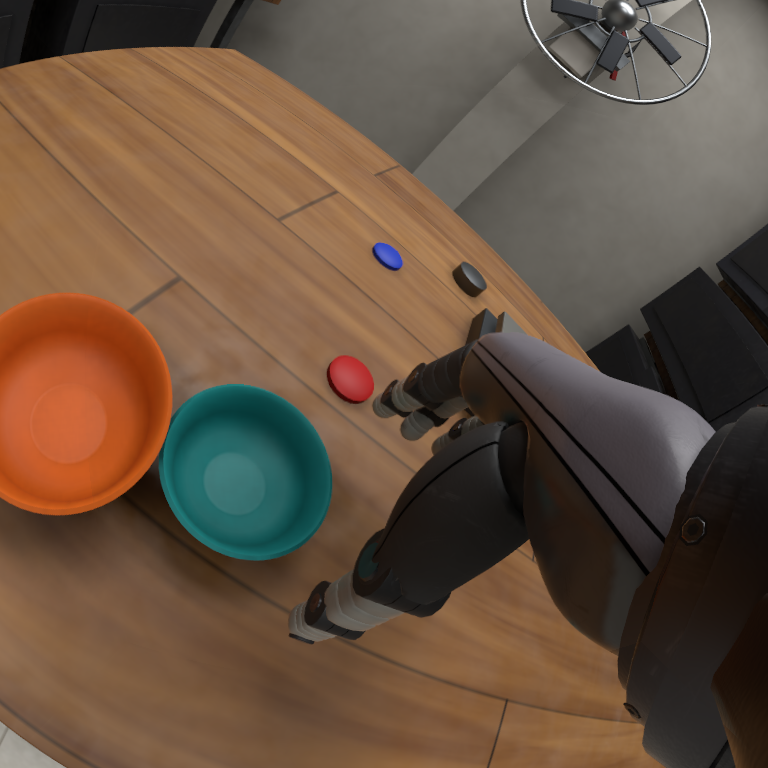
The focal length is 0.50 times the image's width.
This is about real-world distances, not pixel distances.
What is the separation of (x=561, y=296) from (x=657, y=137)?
1.343 metres

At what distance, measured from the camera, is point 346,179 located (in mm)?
449

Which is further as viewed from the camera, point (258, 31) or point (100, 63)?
point (258, 31)

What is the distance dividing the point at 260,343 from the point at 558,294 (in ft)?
8.796

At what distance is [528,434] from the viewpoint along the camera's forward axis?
0.072 metres

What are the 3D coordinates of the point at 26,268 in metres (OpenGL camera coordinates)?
(-0.223, 0.072, -0.155)

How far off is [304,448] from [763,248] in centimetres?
245.2

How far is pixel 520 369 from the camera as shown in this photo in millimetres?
89

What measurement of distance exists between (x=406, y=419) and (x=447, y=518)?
132mm

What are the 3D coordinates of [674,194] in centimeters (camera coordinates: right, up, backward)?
(186.5, 121.7, -172.9)

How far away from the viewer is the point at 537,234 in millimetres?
2282

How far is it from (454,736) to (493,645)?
0.256 feet

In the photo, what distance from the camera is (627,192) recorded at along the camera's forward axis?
1867 millimetres

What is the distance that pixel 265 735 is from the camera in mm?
124

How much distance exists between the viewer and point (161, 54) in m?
0.362

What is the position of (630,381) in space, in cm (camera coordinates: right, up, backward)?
(130.1, 1.3, -172.2)

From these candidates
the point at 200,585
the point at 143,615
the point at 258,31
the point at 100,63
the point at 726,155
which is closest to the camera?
the point at 143,615

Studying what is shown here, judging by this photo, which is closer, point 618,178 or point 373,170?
point 373,170

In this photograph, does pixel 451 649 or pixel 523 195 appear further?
pixel 523 195

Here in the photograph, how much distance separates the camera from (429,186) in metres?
1.958

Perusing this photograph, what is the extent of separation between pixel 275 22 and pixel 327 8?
1.371 ft

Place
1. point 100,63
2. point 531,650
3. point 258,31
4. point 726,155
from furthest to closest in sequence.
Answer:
point 258,31 → point 726,155 → point 100,63 → point 531,650

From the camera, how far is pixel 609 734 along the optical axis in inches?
9.51
